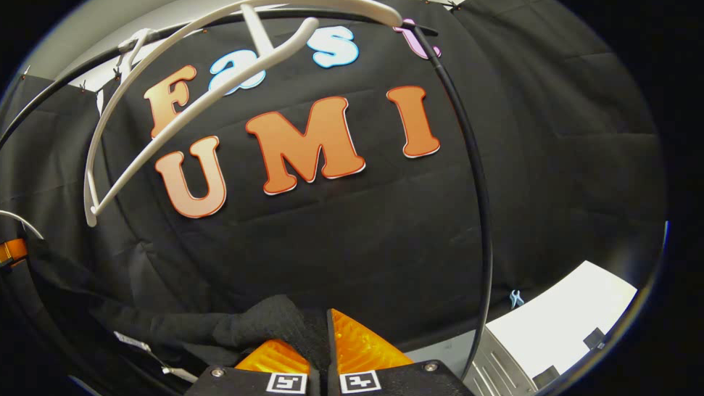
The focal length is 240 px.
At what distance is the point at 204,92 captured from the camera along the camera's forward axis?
0.74m

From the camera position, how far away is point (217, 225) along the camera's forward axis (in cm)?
78.9

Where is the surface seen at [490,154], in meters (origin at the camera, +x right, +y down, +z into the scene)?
(0.657, -0.227, 0.932)

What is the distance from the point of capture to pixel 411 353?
92.5cm

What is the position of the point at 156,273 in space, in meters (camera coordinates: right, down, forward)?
(-0.756, 0.345, 0.626)

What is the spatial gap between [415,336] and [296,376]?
1.21m

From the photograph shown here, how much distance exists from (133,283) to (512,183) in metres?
1.79

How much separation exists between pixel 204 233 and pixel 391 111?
3.063ft

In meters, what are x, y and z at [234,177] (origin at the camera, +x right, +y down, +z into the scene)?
(-0.434, -0.090, 0.781)

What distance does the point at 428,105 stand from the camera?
87.0 centimetres

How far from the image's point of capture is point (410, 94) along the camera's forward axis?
0.85 meters

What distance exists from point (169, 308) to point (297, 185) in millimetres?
818

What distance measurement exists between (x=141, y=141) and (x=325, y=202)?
94.5 cm

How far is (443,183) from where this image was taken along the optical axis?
2.949 feet

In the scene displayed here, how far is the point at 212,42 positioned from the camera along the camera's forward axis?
0.71 m

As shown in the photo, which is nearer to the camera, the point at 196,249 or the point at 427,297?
the point at 196,249

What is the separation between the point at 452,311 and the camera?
3.229 ft

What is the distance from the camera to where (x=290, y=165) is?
0.81m

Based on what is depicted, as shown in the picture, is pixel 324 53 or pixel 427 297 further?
pixel 427 297

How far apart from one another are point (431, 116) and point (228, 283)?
3.830ft
